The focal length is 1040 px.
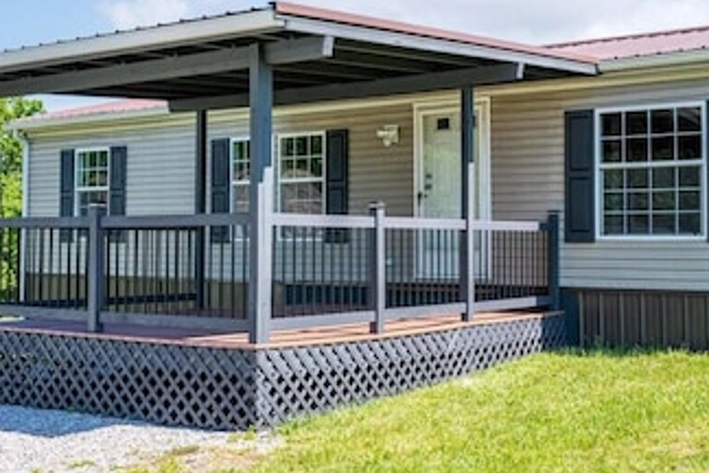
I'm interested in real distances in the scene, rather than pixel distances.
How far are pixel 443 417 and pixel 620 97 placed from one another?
4.37 metres

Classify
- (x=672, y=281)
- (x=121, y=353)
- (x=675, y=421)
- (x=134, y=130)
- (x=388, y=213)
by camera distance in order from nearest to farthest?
(x=675, y=421) < (x=121, y=353) < (x=672, y=281) < (x=388, y=213) < (x=134, y=130)

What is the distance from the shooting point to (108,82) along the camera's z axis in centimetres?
827

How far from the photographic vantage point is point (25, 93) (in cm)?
897

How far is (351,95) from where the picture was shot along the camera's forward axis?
31.6 ft

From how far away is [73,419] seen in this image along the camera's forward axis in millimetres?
7663

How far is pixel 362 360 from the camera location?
7.61 meters

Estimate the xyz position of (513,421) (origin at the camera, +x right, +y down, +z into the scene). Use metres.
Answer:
(1.00, 1.16, 6.62)

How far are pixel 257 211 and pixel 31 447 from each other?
2069 millimetres

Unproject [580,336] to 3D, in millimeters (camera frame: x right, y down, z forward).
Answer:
(2201, 964, 10126)

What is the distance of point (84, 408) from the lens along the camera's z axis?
7.94 m

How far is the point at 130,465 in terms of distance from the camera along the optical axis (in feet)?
20.2

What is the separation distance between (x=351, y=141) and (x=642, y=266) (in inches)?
149

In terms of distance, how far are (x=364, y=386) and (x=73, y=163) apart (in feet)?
30.7

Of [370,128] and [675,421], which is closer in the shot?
[675,421]

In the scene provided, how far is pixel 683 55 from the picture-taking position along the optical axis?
30.1 ft

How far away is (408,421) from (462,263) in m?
2.35

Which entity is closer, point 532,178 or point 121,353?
point 121,353

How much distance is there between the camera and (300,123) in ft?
40.9

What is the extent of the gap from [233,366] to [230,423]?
0.37 m

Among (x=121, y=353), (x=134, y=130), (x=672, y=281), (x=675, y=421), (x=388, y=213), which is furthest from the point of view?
(x=134, y=130)

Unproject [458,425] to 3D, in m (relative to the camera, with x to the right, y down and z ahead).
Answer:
(0.65, 1.18, 6.59)
